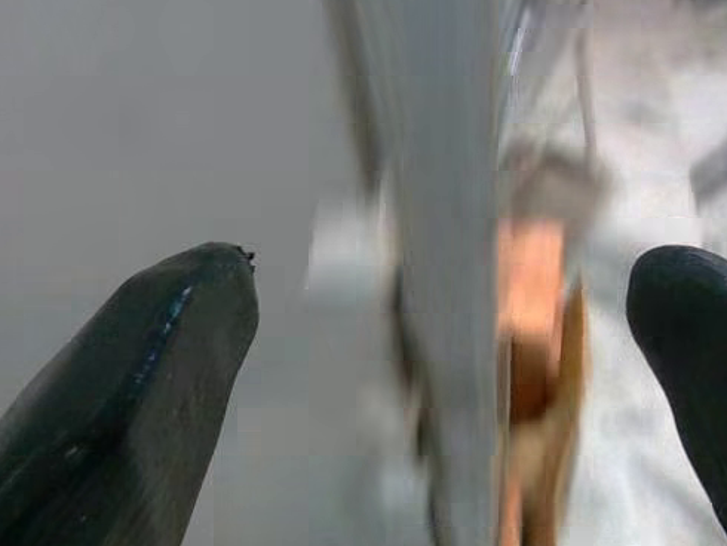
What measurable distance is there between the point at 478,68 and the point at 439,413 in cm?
19.6

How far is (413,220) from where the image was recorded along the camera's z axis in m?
0.22

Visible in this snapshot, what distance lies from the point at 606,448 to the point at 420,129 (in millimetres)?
779

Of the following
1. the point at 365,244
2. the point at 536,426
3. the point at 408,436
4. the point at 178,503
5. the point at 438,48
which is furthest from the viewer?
the point at 536,426

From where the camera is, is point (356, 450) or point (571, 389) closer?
point (356, 450)

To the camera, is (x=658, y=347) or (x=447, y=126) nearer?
(x=658, y=347)

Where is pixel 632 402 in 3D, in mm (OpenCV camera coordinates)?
(395, 191, 876)

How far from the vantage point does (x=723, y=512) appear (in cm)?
8.0

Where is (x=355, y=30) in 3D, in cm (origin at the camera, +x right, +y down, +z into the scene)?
(-0.2, -6.8, 16.6)

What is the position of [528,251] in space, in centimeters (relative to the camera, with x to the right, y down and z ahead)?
(23.4, -3.1, 84.8)

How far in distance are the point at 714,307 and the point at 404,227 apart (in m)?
0.15

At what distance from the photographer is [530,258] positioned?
84.0 cm

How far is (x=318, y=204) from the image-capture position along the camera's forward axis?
21.7 cm

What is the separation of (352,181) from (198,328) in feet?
0.45

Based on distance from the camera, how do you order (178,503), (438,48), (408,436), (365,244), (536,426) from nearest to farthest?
1. (178,503)
2. (438,48)
3. (365,244)
4. (408,436)
5. (536,426)

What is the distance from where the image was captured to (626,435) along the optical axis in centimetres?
84.6

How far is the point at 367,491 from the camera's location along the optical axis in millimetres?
409

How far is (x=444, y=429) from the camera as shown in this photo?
33.0 centimetres

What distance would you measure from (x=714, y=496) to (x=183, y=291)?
0.08 meters

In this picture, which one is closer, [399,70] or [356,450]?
[399,70]

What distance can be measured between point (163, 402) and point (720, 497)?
72mm

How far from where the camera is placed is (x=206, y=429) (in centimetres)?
8.5

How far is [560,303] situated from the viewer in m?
0.81
